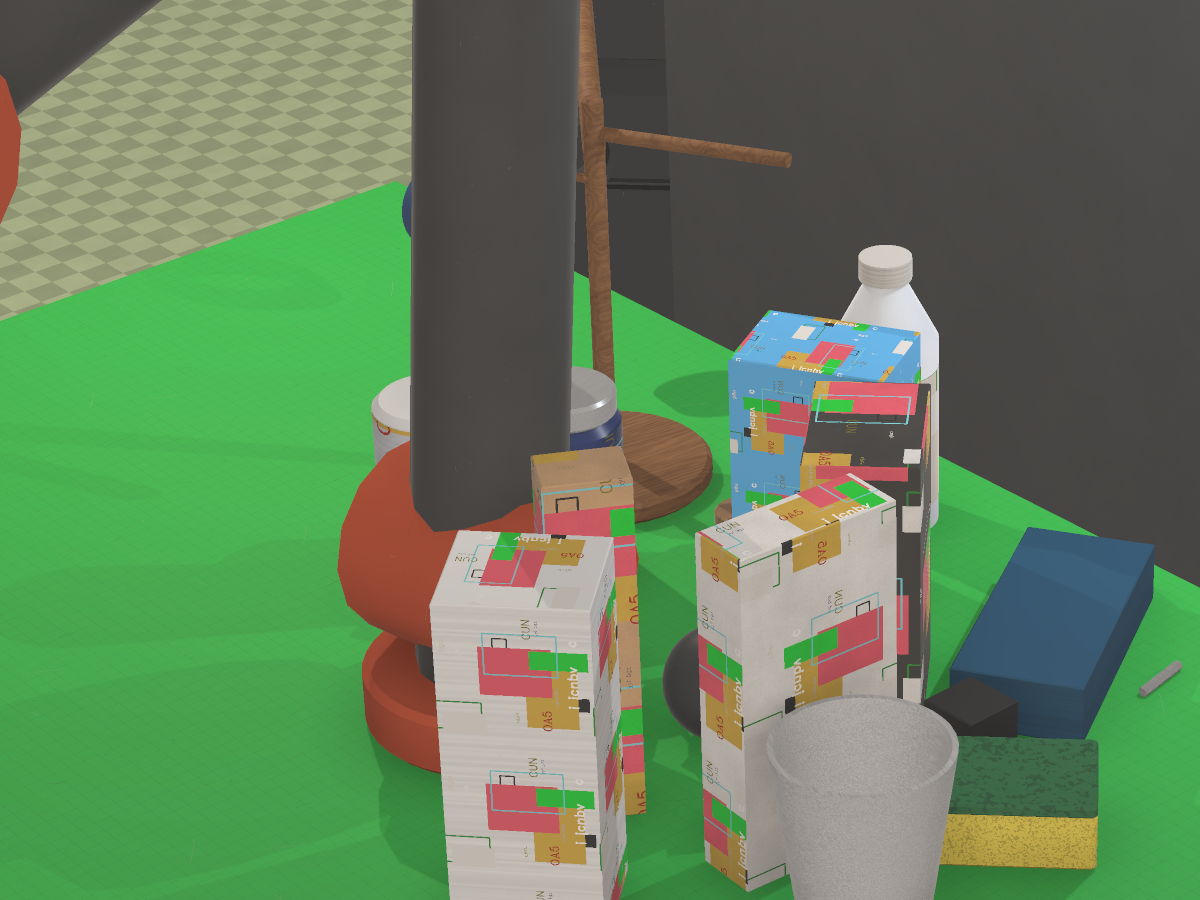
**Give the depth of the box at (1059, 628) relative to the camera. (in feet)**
6.8 feet.

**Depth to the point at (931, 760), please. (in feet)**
6.2 feet.

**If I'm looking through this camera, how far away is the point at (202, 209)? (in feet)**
14.7 feet.

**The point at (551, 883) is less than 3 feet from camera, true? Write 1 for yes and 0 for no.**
0

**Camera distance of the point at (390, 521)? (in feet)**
6.6 feet.

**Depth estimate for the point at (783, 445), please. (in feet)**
6.9 feet.

